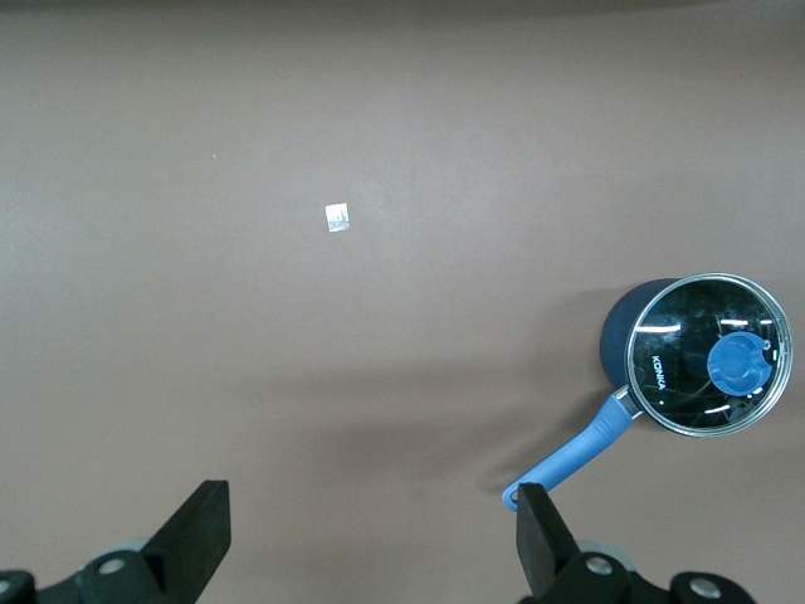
As the crow flies, the lid near [708, 351] to the blue knob near [738, 370] is 0.030 m.
The depth of the blue knob near [738, 370] is 0.458 m.
For the blue knob near [738, 370], the width is 0.055 m.
The lid near [708, 351] lies at roughly 0.477 m from the camera.
